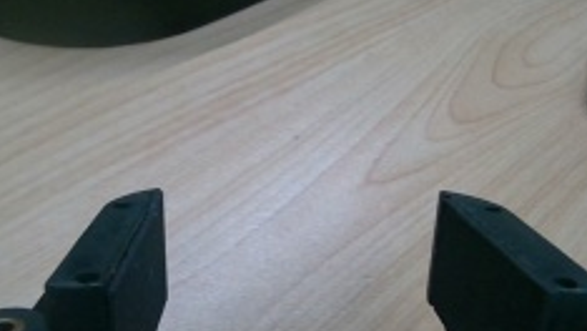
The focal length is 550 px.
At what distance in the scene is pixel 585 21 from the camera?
25.0 cm

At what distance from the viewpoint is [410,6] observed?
0.241 meters

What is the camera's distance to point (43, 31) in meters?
0.187

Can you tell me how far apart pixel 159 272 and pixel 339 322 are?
60 millimetres

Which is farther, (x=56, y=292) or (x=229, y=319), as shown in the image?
(x=229, y=319)

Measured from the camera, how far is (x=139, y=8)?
190 millimetres

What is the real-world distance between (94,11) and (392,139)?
110 millimetres

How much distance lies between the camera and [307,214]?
0.158 m

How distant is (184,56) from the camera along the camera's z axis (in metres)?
0.198

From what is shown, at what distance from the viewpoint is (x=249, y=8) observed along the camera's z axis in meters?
0.225

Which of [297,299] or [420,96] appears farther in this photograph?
[420,96]

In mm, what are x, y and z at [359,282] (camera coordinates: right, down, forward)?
(17, 31, 145)

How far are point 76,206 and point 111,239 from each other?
0.262 ft

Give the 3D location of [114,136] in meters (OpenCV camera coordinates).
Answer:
(-0.056, -0.009, 0.168)

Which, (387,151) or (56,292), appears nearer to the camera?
(56,292)

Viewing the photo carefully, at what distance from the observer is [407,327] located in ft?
0.452

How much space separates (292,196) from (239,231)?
0.021m

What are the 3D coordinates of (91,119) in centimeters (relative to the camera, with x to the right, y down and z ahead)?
(-6.5, -1.5, 17.2)

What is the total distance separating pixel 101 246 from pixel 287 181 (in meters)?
0.094

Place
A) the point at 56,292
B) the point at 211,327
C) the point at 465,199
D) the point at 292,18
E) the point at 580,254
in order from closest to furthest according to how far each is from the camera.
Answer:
the point at 56,292
the point at 465,199
the point at 211,327
the point at 580,254
the point at 292,18

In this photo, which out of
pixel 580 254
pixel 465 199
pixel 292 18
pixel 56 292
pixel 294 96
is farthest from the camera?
pixel 292 18

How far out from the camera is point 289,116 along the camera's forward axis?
0.606ft
